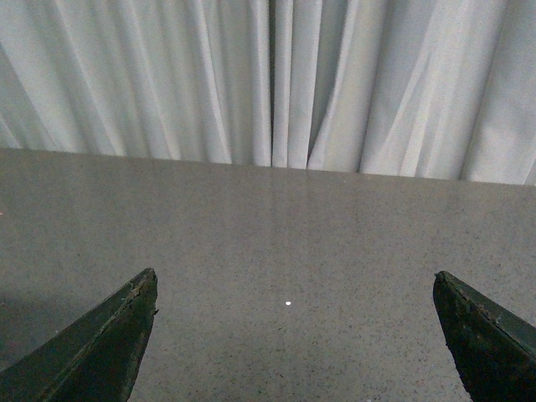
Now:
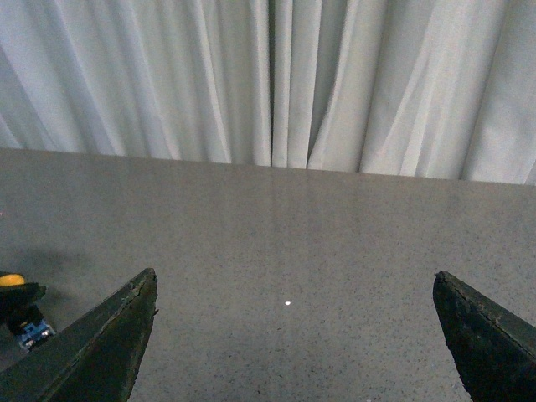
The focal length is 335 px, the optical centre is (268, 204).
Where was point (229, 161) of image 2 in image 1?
[229, 161]
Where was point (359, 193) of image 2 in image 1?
[359, 194]
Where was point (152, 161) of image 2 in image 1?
[152, 161]
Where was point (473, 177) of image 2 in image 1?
[473, 178]
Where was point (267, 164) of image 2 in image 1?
[267, 165]
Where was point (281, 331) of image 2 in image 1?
[282, 331]
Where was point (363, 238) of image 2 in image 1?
[363, 238]
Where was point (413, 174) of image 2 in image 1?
[412, 175]
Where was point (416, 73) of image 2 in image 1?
[416, 74]
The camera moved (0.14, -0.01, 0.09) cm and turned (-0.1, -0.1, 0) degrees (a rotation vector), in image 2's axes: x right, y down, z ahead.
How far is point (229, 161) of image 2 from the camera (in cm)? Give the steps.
Match in image 1: (229, 161)
Lens distortion: small
Corrected for the turn = (229, 161) rotated by (0.1, 0.1, 0) degrees = (230, 160)
Disparity in x = 230 - 229 = 1 px, too small to triangulate
Estimated depth ~ 71.8 cm
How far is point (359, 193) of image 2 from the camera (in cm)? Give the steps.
Match in image 1: (359, 194)
Lens distortion: small
Corrected for the turn = (359, 194) rotated by (0.1, 0.1, 0) degrees = (360, 193)
Disparity in x = 360 - 359 = 1 px, too small to triangulate
Estimated depth ~ 59.1 cm
